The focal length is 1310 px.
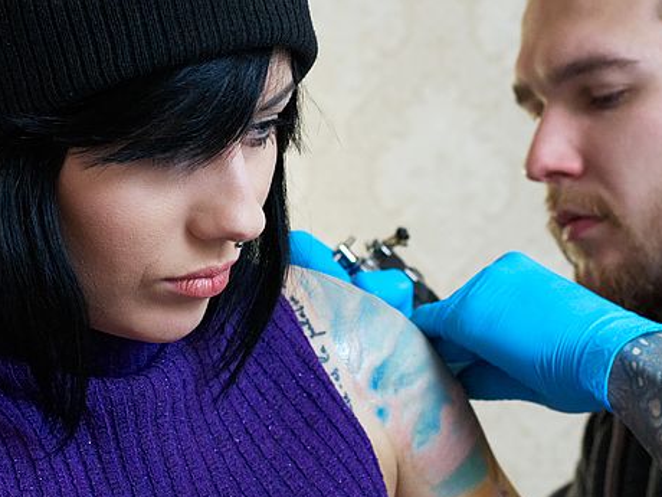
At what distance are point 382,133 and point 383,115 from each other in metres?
0.03

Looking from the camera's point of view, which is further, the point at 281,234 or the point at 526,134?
the point at 526,134

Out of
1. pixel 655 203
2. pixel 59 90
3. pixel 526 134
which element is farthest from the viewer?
pixel 526 134

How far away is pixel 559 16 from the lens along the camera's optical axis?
5.65 ft

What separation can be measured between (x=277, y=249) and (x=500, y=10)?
141 cm

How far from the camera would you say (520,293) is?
132 cm

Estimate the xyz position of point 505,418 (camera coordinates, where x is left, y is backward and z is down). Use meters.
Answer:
(-0.34, -2.51, 0.33)

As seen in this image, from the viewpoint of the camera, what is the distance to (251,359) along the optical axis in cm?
114

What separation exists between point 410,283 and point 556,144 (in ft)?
1.28

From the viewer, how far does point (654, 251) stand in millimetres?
1658

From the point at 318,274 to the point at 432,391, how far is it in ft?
0.51

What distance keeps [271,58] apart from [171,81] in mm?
84

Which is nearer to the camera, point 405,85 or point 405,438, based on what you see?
point 405,438

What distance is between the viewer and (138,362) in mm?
1048

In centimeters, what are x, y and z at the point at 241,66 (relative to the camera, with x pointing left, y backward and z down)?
(6, -92, -13)

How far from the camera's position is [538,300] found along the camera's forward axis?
130cm

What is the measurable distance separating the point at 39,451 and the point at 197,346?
0.62 feet

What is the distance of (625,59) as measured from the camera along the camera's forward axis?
1657 mm

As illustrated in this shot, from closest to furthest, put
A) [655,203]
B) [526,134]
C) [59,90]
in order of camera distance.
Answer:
[59,90] → [655,203] → [526,134]

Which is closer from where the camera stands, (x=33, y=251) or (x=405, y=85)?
(x=33, y=251)

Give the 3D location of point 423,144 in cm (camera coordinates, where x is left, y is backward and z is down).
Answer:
(-18, -247, -19)

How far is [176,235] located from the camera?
93cm

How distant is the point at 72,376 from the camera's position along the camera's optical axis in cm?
99
